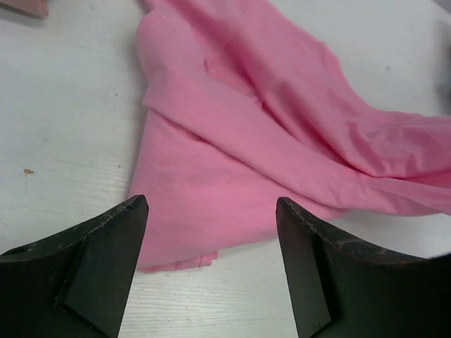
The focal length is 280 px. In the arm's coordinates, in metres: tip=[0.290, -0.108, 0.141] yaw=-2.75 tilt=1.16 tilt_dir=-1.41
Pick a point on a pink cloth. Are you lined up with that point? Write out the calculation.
Pink cloth: pixel (257, 120)
Where the gripper would land if it went straight down: (160, 214)
Error right in the image ≈ 0.102 m
Error up in the image ≈ 0.105 m
Image right, in the arm's axes = (cos(yaw), sin(yaw)) = (cos(-2.75), sin(-2.75)) = (-0.924, -0.382)
Image up, in the arm's axes = (-sin(yaw), cos(yaw)) = (0.382, -0.924)
Move = error right × image right + error up × image up = 0.102 × (-0.924, -0.382) + 0.105 × (0.382, -0.924) = (-0.054, -0.136) m
Goal = tip + move = (0.290, -0.108) + (-0.054, -0.136) = (0.236, -0.244) m
Distance to move = √((-0.054)² + (-0.136)²) = 0.146 m
Lined up (within 0.02 m)? 0.146 ≥ 0.02, so no
